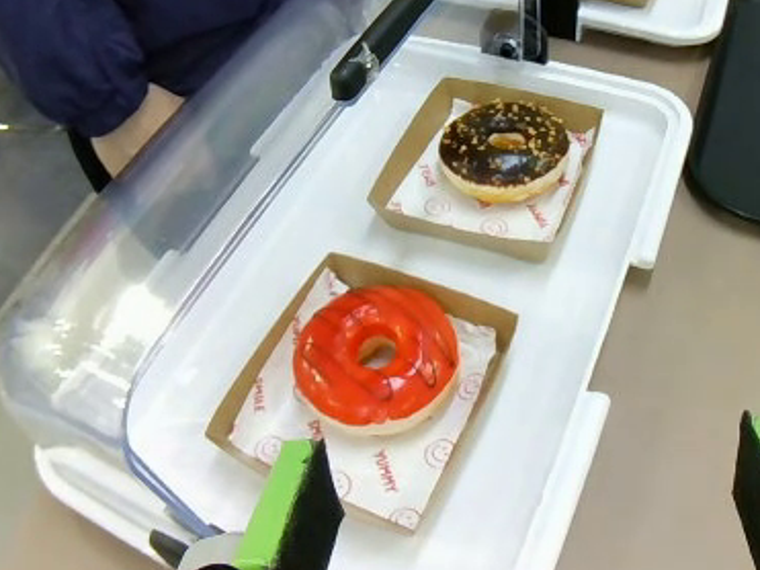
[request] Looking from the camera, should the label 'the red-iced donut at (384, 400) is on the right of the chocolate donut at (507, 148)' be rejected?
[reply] yes
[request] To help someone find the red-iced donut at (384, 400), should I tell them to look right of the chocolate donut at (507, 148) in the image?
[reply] no
